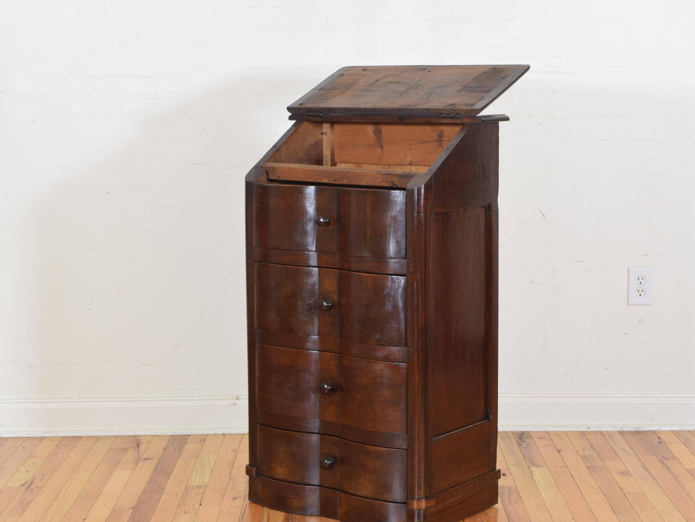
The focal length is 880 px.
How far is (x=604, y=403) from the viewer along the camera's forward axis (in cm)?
274

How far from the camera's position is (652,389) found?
2.74 metres

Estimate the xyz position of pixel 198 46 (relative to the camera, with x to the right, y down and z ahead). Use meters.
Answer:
(-0.45, -0.64, 2.66)

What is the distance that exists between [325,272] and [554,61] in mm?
1098

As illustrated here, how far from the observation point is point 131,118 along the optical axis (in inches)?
106

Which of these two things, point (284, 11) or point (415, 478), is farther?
point (284, 11)

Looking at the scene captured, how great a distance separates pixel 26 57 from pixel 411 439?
164cm

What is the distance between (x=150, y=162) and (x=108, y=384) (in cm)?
71

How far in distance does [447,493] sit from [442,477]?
43 mm

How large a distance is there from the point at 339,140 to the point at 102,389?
45.2 inches

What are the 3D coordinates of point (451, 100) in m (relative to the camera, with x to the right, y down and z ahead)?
(0.24, -0.37, 2.00)

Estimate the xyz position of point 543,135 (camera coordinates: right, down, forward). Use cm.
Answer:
(60, -38, 266)

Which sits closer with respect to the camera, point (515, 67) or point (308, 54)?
point (515, 67)

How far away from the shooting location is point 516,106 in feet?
8.71

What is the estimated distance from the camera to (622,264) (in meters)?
2.71

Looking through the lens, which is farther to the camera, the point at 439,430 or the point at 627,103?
the point at 627,103

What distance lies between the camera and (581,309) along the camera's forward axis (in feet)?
8.96

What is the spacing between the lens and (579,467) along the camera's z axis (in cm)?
245

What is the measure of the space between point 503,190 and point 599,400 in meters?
0.73

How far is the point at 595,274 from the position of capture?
2.72 meters

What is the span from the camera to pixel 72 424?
109 inches
